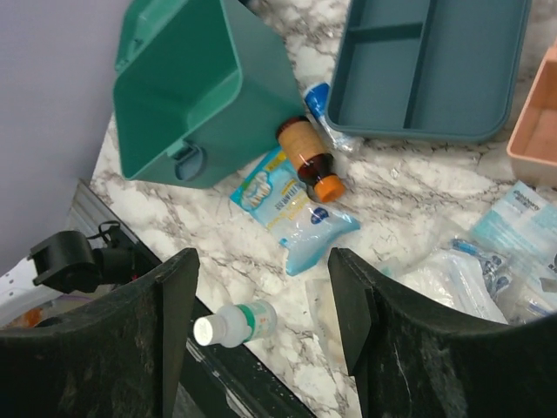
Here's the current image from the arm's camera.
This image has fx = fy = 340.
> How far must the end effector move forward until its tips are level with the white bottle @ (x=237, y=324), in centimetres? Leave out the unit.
5.9
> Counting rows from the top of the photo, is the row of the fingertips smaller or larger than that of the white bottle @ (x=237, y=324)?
smaller
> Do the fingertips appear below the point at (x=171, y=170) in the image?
yes
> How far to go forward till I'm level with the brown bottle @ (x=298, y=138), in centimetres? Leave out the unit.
21.5
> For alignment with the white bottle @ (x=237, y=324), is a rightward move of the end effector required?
no
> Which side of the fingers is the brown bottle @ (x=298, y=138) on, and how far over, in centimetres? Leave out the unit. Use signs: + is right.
3.1
